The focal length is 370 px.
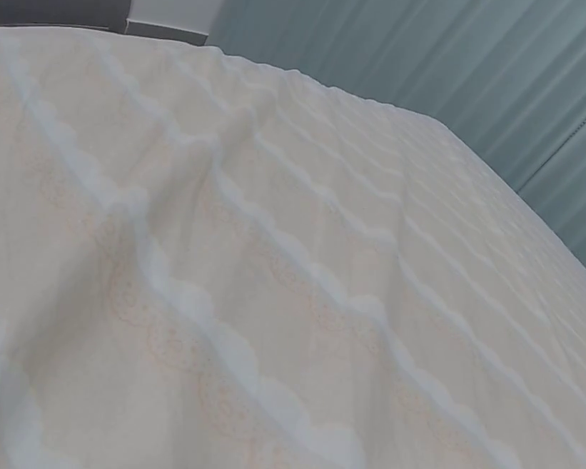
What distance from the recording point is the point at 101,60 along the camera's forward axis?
0.276m

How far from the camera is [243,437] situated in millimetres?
107

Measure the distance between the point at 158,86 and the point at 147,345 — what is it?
22.7cm

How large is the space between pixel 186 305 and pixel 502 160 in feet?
4.387

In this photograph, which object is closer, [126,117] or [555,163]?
[126,117]

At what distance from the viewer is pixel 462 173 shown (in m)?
0.650

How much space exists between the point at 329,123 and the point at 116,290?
0.342 metres

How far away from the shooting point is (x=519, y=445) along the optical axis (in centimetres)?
15.8

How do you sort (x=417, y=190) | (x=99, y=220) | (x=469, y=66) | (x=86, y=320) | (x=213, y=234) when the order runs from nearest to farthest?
1. (x=86, y=320)
2. (x=99, y=220)
3. (x=213, y=234)
4. (x=417, y=190)
5. (x=469, y=66)

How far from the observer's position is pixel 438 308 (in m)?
0.228

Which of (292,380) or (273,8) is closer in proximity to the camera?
(292,380)

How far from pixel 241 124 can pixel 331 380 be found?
0.213m

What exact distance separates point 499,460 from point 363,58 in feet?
5.138

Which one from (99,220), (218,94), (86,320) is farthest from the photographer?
(218,94)

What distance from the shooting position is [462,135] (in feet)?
4.174

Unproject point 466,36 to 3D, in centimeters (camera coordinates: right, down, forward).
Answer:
(56.9, -74.3, 120.7)

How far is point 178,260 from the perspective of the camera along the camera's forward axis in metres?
0.156

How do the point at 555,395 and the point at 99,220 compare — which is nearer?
the point at 99,220

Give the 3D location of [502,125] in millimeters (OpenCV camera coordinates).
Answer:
(698, -417, 1178)

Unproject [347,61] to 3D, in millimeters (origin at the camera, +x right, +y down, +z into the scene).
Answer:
(197, -715, 1508)

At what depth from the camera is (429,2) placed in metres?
1.266

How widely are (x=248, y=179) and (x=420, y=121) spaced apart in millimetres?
730

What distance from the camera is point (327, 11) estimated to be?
1524mm
